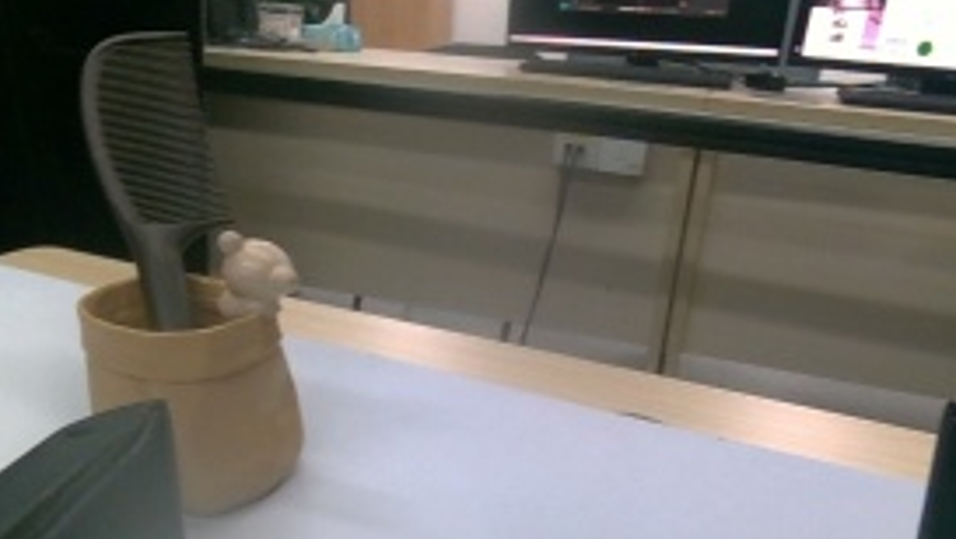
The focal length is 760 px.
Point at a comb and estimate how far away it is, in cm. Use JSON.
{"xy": [152, 166], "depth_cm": 33.0}
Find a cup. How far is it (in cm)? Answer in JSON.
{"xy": [197, 390], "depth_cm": 28.0}
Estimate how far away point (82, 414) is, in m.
0.368
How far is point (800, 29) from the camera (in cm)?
151.0
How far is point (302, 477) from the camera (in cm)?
32.9
